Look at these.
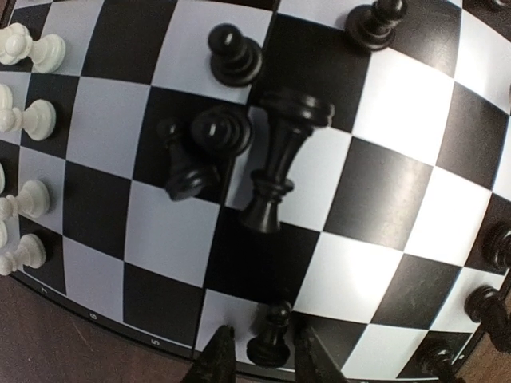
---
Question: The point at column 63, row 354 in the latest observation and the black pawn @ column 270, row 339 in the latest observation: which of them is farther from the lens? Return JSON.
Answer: {"estimate": "point at column 63, row 354 in the latest observation"}

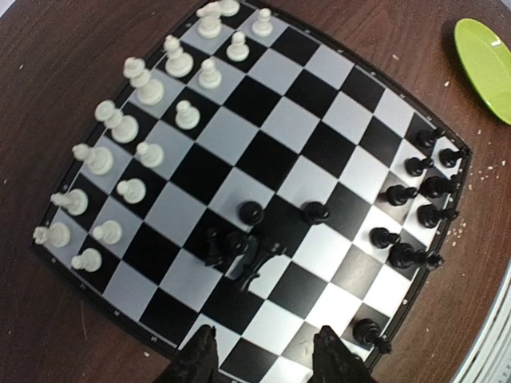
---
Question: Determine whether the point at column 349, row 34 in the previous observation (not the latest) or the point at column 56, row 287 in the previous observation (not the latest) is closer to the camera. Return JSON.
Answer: {"estimate": "point at column 349, row 34 in the previous observation (not the latest)"}

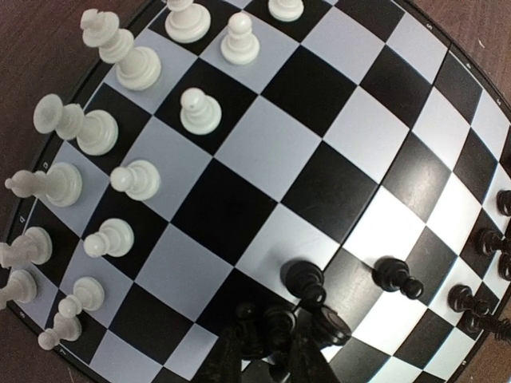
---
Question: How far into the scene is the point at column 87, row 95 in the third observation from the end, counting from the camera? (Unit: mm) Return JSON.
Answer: {"estimate_mm": 77}

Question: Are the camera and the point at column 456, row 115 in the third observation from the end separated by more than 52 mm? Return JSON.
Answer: {"estimate": true}

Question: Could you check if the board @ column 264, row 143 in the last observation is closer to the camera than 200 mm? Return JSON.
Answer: {"estimate": true}

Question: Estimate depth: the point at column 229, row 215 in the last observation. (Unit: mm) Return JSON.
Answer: {"estimate_mm": 105}

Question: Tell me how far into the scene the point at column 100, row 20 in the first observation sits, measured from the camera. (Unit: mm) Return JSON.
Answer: {"estimate_mm": 70}

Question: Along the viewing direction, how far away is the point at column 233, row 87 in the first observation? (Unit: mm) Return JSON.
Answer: {"estimate_mm": 75}

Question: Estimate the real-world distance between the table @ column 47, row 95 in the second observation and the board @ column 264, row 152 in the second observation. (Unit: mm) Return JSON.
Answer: {"estimate_mm": 209}

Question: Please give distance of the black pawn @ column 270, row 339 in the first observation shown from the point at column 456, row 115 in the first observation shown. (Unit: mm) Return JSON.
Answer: {"estimate_mm": 101}

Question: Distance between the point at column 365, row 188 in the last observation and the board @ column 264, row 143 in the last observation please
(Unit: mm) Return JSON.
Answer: {"estimate_mm": 47}

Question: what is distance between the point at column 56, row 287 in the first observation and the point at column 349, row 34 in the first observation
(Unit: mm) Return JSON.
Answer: {"estimate_mm": 155}

